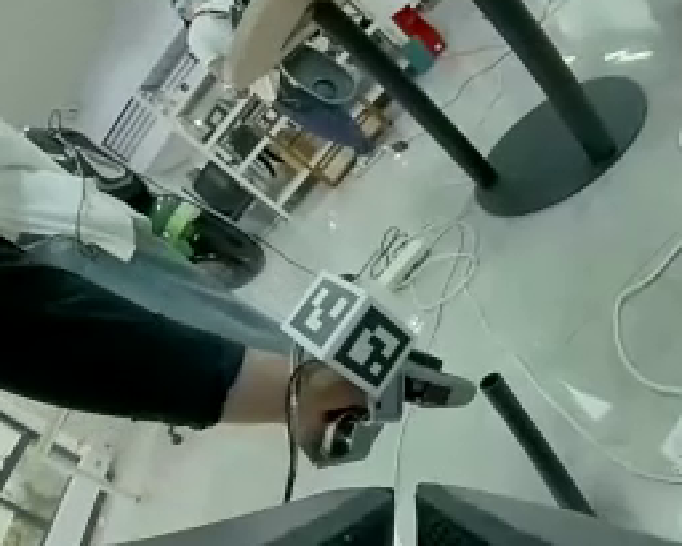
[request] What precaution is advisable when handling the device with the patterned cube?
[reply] It should be held by its grip, keeping the printed marker faces uncovered and the cable free of strain.
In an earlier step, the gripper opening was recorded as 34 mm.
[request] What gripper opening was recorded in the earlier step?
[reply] 34 mm
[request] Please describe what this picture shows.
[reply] The picture shows an indoor workspace seen at a tilt, in which a person's dark-sleeved arm holds a device bearing a cube with black-and-white markers, with cables, dark poles and cluttered shelving around it.
[request] Looking at this photo, what's the depth of the point near (x=534, y=448) (inches)? Round it. Reply in plain English.
[reply] By my estimate, the point near (x=534, y=448) is 19 inches from the camera.
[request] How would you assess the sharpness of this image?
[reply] The image is rather soft and blurry, with little fine detail visible.
